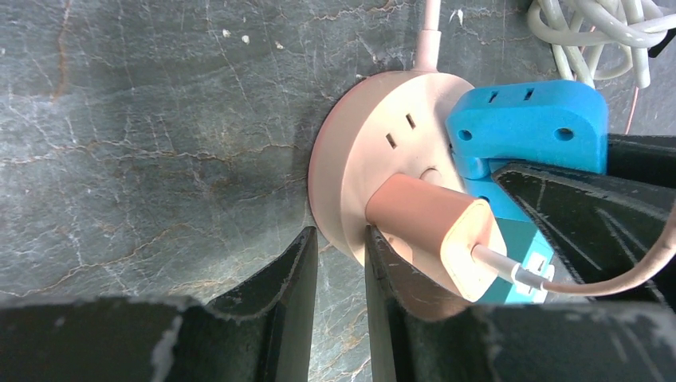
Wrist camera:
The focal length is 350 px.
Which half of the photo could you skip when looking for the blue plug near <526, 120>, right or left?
left

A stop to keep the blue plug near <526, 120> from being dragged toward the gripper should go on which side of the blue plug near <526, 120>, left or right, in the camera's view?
left

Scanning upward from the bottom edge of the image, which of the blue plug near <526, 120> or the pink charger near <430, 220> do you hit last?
the blue plug

